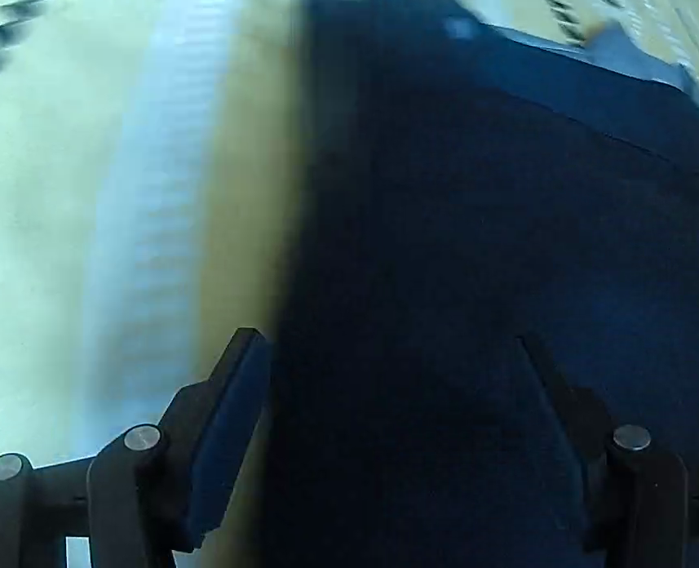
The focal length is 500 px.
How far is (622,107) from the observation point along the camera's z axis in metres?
0.254

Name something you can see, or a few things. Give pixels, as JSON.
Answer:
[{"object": "dark navy garment", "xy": [559, 257]}]

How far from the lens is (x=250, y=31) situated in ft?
0.657

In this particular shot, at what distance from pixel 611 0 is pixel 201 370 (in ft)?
1.587

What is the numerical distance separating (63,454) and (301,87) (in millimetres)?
160

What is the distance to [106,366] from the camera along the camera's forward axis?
0.404ft

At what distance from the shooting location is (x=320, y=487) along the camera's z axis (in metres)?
0.123

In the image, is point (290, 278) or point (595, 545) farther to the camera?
point (290, 278)

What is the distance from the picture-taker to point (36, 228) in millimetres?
133

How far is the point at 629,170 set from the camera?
22.1 cm

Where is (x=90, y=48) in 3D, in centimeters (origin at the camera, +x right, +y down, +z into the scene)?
(-10.9, -9.1, 16.9)

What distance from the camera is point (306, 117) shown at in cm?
18.7

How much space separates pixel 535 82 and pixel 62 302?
0.801 feet

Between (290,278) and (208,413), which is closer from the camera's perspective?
(208,413)

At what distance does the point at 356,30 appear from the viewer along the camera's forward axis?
0.221 meters

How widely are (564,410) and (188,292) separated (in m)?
0.105

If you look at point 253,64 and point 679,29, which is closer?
point 253,64

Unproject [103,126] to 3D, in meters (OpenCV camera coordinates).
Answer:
(-0.088, -0.052, 0.156)
